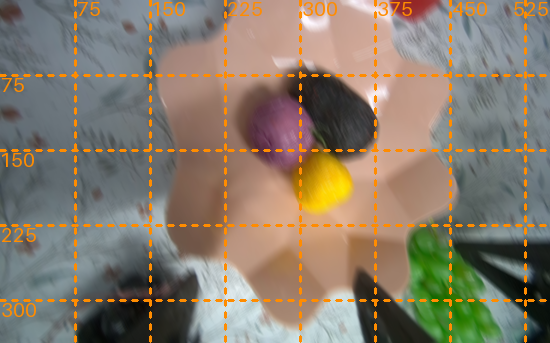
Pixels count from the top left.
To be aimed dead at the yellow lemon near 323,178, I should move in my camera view up.
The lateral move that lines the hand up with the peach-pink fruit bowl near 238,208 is 30 millimeters to the left.
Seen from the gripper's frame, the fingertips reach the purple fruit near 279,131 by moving 5 millimeters to the right, 48 millimeters up and 81 millimeters forward.
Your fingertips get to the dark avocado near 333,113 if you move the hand 50 millimeters to the right, 56 millimeters up and 102 millimeters forward.
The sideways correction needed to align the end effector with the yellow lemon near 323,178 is 41 millimeters to the right.
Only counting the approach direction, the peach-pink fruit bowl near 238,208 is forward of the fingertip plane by 75 millimeters.
